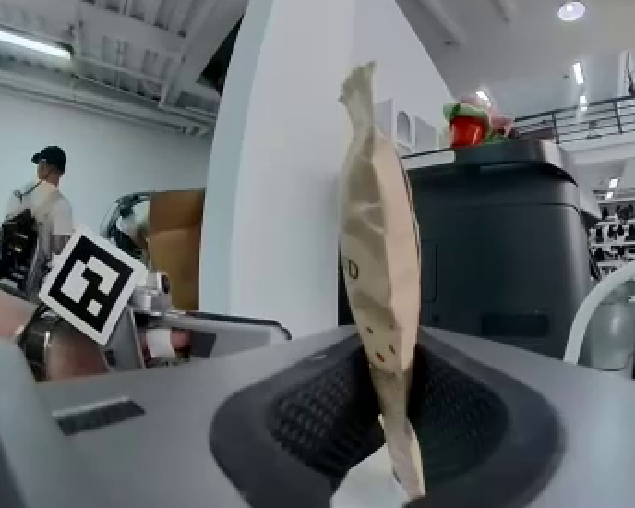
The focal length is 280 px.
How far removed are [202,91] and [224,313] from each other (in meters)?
3.138

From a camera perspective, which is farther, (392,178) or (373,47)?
(373,47)

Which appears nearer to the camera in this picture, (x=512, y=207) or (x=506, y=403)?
(x=506, y=403)

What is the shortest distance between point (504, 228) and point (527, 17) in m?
6.043

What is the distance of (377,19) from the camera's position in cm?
196.4

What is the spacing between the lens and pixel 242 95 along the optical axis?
513mm

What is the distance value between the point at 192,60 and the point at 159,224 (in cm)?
175.5

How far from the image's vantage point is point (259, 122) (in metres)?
0.501

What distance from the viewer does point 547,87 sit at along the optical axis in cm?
369.5

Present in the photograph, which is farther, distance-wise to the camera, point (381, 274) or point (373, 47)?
point (373, 47)

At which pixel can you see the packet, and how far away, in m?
(377, 257), 0.085 m

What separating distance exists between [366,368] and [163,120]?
13.677 ft

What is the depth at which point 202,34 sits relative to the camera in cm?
181.7

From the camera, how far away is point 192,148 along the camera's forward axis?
381.2 centimetres

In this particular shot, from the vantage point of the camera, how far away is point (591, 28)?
2292 millimetres

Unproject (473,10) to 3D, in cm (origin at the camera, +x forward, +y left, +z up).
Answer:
(337.2, -272.1, 457.6)

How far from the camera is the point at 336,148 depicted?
62.0 cm

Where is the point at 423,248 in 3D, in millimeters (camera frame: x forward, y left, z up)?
(532, -209, 6)
